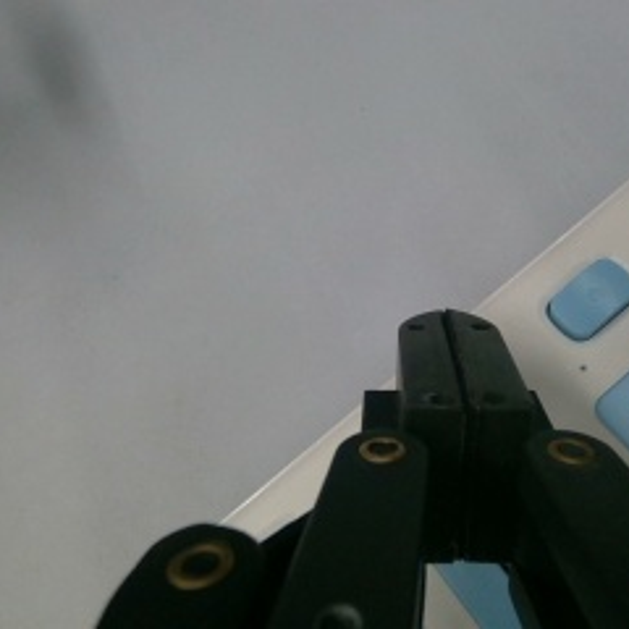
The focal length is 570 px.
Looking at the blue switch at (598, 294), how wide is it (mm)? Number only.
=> 11
